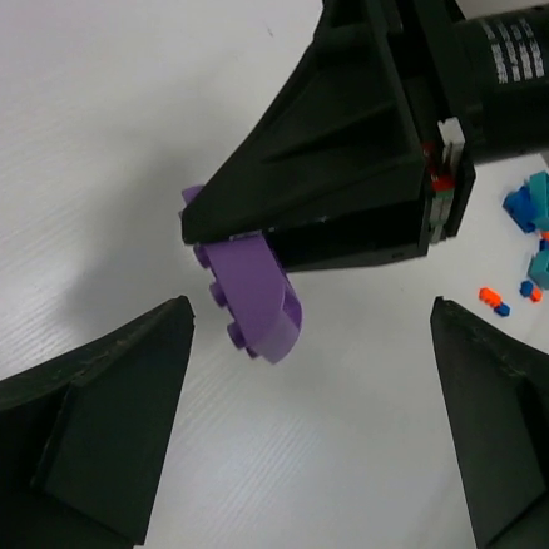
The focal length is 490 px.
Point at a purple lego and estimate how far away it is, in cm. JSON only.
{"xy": [250, 286], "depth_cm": 15.8}
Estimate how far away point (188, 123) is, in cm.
34.8
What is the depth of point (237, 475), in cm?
31.3
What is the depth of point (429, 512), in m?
0.394
